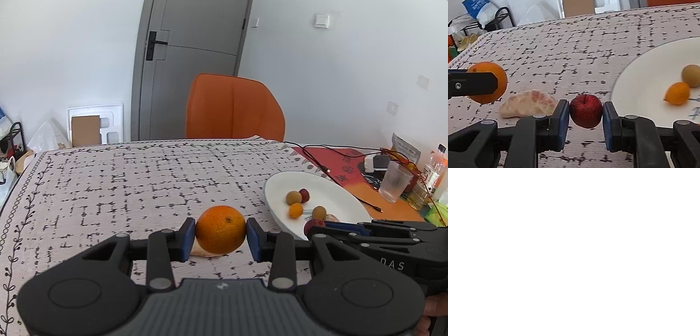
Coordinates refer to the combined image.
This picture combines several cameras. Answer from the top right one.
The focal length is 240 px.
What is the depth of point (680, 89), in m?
0.230
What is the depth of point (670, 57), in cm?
28.0
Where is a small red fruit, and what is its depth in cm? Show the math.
Pixel: (585, 109)
Edge pixels: (583, 127), (588, 93)
Apparent span = √((588 − 583)² + (127 − 93)²) = 34 px
Actual span ≈ 1.9 cm
Distance = focal length × actual span / apparent span = 240 × 1.9 / 34 = 13.4 cm
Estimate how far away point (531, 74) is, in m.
0.365
